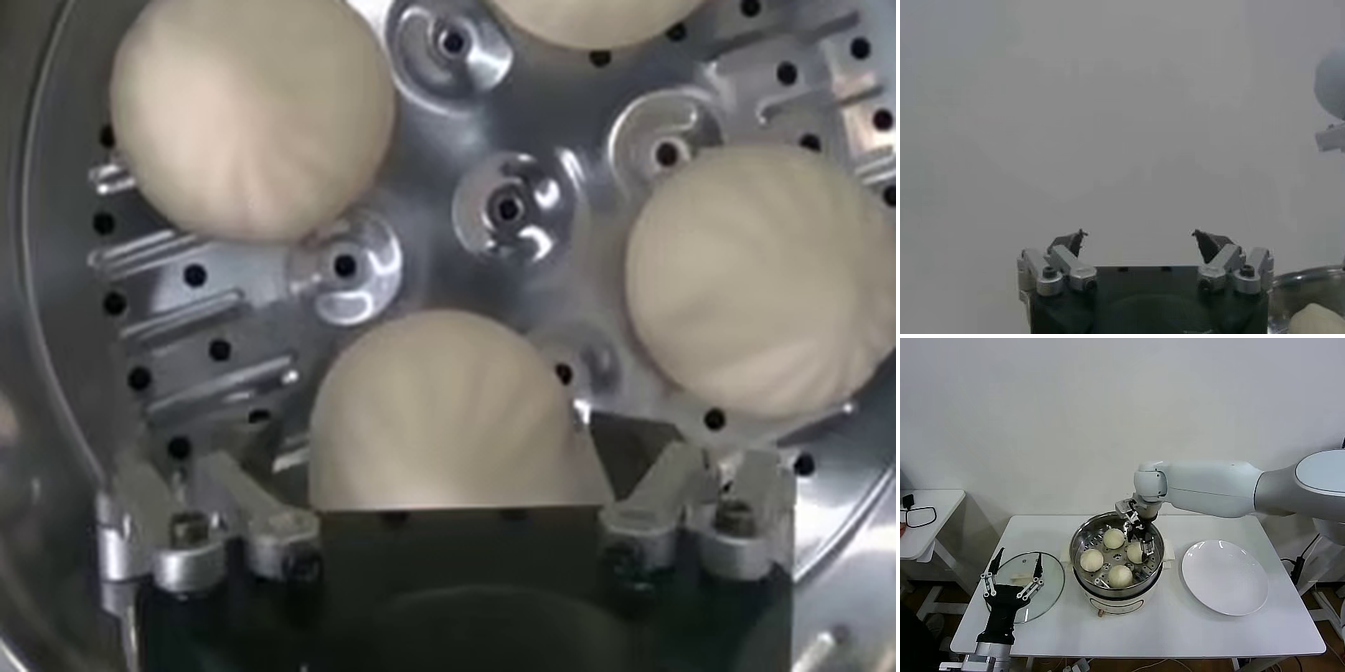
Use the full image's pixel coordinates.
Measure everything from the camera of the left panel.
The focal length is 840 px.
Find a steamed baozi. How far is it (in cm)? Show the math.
Location: (445, 422)
Opposite edges: (314, 413), (572, 407)
Apparent span = √((572 − 314)² + (413 − 407)²) = 258 px
Physical span ≈ 7.4 cm
Depth = focal length × physical span / apparent span = 840 × 7.4 / 258 = 24.1 cm
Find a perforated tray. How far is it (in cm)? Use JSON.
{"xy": [514, 194], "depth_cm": 25.0}
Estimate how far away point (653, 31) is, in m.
0.232
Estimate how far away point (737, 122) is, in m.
0.253
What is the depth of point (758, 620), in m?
0.141
